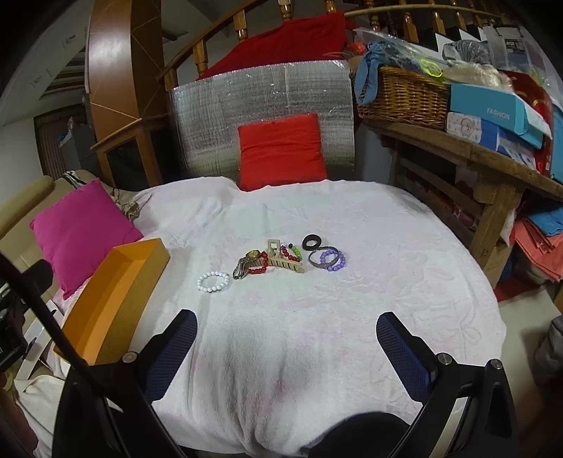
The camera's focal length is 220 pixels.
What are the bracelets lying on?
A white cloth-covered surface.
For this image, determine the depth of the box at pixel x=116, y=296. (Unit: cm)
40.5 centimeters from the camera.
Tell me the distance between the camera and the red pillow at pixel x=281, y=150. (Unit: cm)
The depth is 92.8 centimeters.
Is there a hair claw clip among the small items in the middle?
Yes, there's a beige claw clip in the middle of the group.
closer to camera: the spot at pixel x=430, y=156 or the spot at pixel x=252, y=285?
The spot at pixel x=252, y=285 is nearer the lens.
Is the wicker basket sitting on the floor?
No, it's on the wooden bench.
